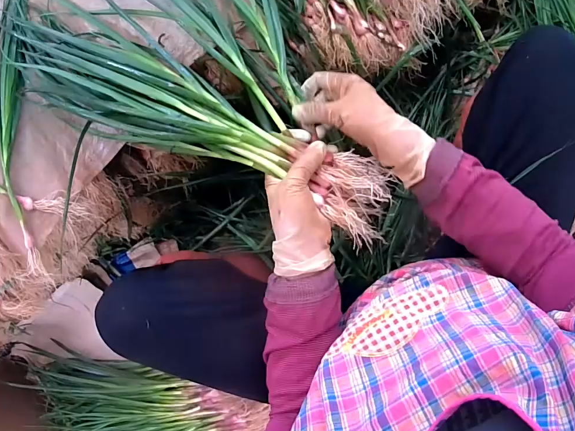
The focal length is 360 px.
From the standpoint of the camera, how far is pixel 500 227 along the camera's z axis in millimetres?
326

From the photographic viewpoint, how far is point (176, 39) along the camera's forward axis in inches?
16.54

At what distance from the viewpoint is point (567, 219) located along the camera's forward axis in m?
0.398

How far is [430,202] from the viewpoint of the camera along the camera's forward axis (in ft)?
1.194

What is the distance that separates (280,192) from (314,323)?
0.141 meters

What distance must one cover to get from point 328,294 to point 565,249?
0.864ft

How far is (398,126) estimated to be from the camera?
0.347 m

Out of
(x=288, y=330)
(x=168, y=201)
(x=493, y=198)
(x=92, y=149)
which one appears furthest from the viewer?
(x=168, y=201)

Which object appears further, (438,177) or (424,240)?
(424,240)

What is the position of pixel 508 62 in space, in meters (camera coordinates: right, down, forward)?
(0.289, -0.197, 0.372)

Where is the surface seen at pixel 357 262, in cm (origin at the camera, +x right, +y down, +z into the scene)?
(12.3, 8.3, 62.5)

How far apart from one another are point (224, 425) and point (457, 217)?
53.6 centimetres

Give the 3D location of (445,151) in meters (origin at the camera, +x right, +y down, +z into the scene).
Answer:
(0.160, -0.065, 0.336)

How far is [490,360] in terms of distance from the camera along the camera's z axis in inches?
8.19

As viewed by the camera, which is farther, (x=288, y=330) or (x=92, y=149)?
(x=92, y=149)

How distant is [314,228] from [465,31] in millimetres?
540

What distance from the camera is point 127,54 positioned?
0.400 m

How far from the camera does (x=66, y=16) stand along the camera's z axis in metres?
0.411

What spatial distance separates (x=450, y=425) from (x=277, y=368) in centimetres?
22.1

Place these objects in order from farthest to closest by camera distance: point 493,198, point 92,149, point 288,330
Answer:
1. point 92,149
2. point 288,330
3. point 493,198

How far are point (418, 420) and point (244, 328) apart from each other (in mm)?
224

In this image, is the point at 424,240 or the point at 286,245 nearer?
the point at 286,245

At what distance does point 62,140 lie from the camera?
44.5 centimetres
